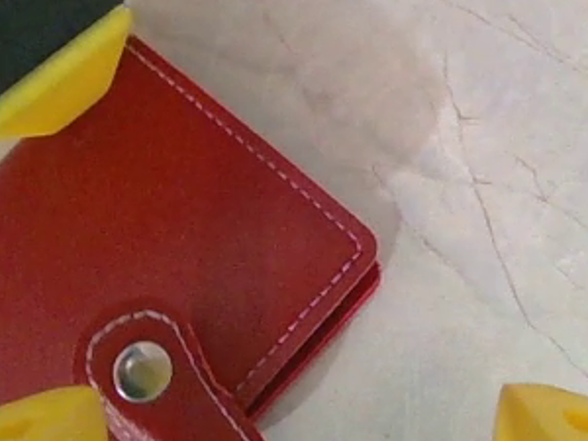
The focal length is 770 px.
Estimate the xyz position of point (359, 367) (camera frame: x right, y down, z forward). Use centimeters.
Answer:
(1.3, 2.9, 15.7)

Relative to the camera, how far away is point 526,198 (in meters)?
0.16

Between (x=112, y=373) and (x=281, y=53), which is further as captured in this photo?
(x=281, y=53)

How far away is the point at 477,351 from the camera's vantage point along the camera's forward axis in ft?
0.51

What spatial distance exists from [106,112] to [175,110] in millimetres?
15

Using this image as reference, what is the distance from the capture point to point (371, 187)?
16.5 centimetres

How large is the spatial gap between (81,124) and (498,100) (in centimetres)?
8.9

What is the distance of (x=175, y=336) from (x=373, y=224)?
0.05 metres

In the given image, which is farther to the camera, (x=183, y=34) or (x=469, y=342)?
(x=183, y=34)

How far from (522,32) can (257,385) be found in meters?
0.10

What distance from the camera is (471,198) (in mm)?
162

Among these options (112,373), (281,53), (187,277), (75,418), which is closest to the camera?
(75,418)

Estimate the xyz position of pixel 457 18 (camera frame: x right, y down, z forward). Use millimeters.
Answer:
(37, -46, 172)

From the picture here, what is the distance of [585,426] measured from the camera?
82 millimetres

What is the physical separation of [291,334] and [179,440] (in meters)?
0.03

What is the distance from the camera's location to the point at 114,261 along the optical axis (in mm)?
151

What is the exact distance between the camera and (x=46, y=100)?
5.10 inches

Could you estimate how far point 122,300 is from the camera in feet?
0.49

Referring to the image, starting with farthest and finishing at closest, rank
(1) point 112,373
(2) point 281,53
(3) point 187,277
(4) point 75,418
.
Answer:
(2) point 281,53 > (3) point 187,277 > (1) point 112,373 > (4) point 75,418

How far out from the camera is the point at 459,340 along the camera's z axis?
155 millimetres

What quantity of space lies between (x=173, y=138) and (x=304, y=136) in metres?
0.03

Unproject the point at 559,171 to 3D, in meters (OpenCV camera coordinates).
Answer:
(0.055, -0.010, 0.160)

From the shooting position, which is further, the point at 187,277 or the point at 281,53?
the point at 281,53
